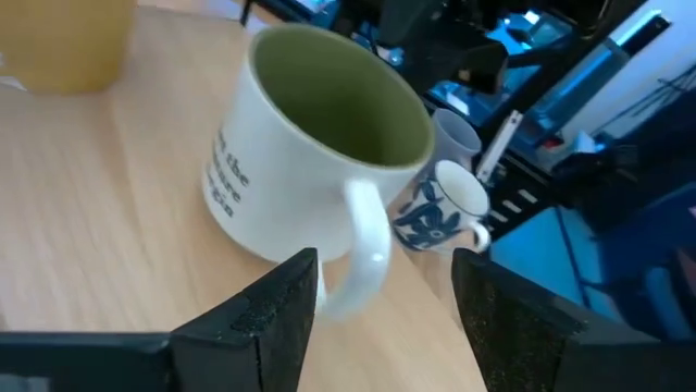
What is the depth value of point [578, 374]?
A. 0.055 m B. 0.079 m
A
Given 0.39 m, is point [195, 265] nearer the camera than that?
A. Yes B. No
A
